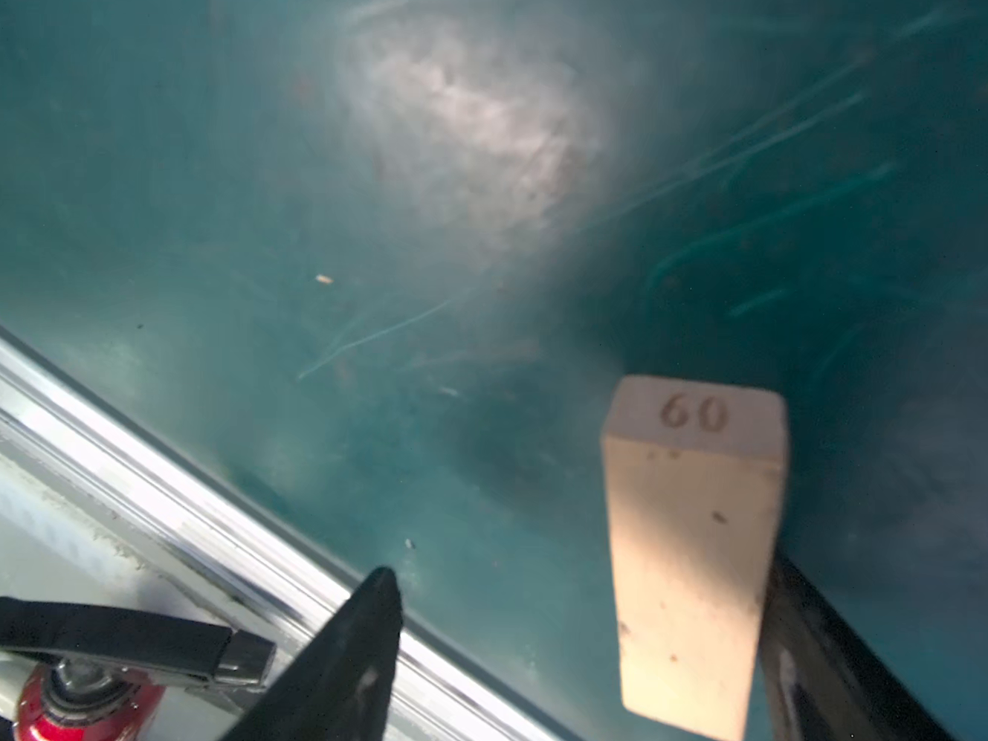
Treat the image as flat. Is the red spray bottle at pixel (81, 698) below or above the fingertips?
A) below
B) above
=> A) below
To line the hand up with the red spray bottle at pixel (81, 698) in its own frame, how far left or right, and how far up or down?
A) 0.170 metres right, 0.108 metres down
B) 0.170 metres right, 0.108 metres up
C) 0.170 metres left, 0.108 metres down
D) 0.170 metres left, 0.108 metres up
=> C) 0.170 metres left, 0.108 metres down
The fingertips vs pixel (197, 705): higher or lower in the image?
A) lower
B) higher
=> B) higher
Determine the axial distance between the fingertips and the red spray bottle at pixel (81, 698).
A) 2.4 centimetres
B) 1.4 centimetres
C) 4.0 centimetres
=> C) 4.0 centimetres
